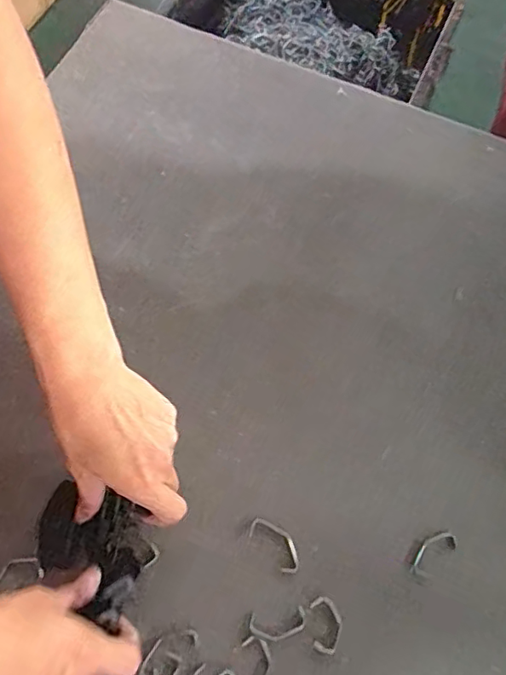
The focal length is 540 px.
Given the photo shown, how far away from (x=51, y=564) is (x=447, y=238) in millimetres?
405

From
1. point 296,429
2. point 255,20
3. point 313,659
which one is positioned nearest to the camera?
point 313,659

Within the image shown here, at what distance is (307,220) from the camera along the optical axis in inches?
18.89

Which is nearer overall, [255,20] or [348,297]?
[348,297]

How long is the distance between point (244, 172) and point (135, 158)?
0.100m

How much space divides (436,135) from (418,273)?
14.3 centimetres

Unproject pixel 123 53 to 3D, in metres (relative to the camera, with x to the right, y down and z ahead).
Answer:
(-0.131, -0.288, 0.544)

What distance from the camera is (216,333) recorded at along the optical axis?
440 millimetres

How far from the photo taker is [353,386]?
0.422m

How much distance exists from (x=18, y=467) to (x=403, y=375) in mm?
301

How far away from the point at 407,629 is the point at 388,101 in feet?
1.513

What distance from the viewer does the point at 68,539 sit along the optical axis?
0.380m

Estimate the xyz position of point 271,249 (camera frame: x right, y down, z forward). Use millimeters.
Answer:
(16, -77, 470)

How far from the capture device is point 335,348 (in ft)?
1.429

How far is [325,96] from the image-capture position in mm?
528

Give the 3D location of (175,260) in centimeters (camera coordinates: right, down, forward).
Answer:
(-6.6, -6.6, 45.7)

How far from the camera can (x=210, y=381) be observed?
426 mm

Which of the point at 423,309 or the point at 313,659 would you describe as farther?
the point at 423,309

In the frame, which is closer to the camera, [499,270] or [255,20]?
[499,270]

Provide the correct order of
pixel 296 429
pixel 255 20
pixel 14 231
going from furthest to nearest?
pixel 255 20 → pixel 296 429 → pixel 14 231

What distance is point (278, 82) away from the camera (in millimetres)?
534

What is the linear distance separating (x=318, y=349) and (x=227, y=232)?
131mm

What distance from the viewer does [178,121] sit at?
0.507 meters
